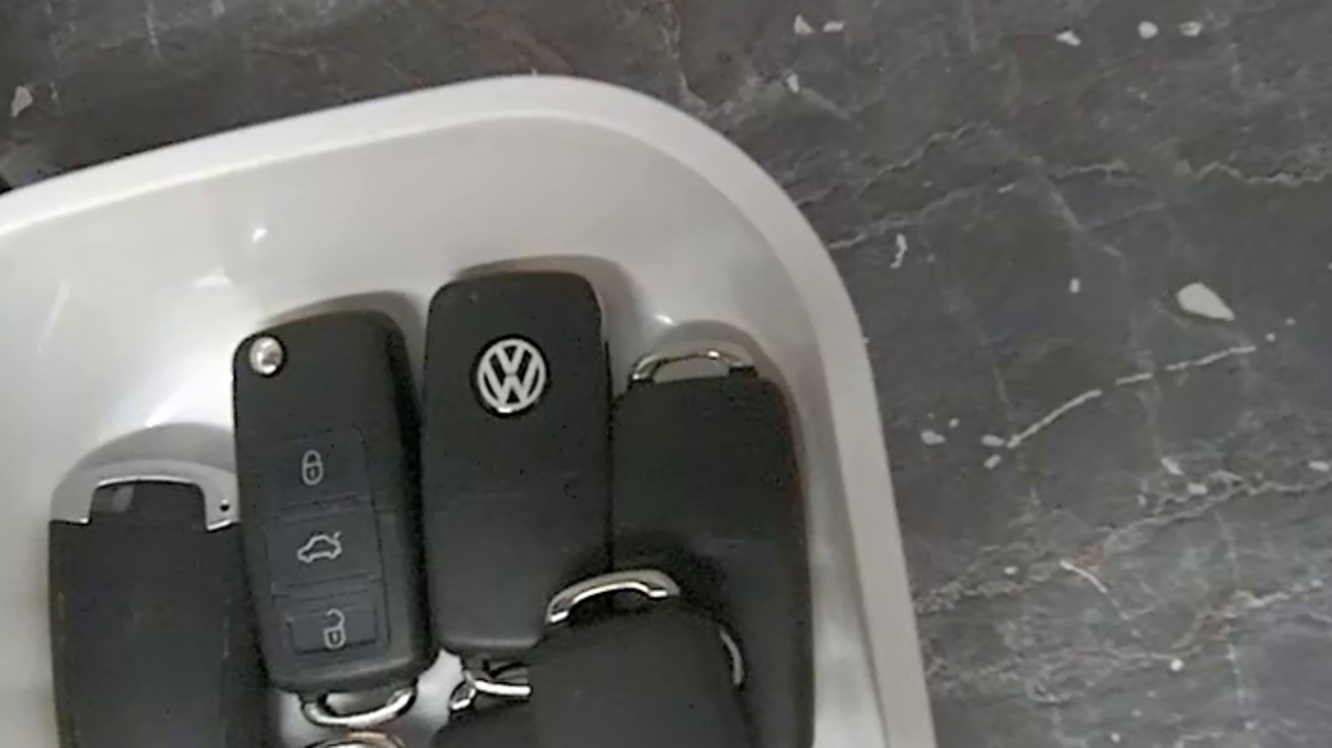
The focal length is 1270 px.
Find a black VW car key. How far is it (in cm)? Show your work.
Pixel: (515, 349)
Endpoints: (421, 466), (609, 466)
Apparent size = 609 - 421 = 188 px
Actual size ≈ 3.3 cm
Distance from the camera = focal length · actual size / apparent size = 1270 · 3.3 / 188 = 22.3 cm
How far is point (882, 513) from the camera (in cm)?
16.9
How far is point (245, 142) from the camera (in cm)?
18.6
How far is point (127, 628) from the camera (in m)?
0.231
